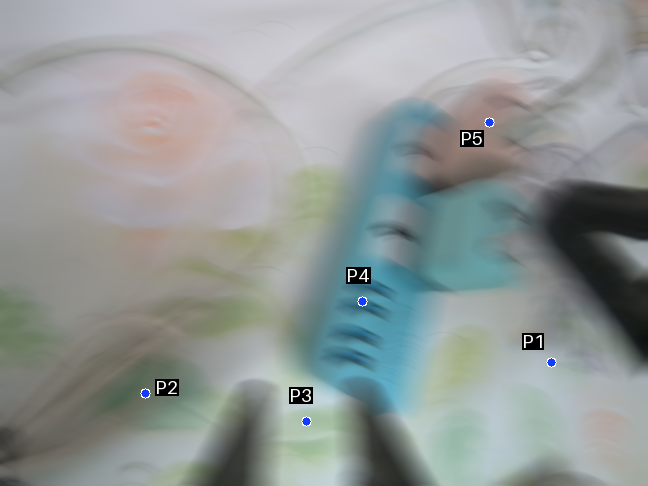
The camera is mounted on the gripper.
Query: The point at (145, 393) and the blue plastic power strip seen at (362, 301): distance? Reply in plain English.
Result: A straight line from the point at (145, 393) to the blue plastic power strip seen at (362, 301) would be 4.1 inches long.
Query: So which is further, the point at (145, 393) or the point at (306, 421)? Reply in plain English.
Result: Ranking the point at (145, 393) and the point at (306, 421) by depth, the farther comes out as the point at (306, 421).
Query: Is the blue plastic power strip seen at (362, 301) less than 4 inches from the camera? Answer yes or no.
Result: no
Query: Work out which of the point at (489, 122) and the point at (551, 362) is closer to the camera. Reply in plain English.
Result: Comparing how far the point at (489, 122) and the point at (551, 362) are from the camera, the nearer is the point at (489, 122).
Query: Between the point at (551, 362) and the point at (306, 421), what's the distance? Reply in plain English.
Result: Straight-line distance, the point at (551, 362) to the point at (306, 421): 7.6 inches.
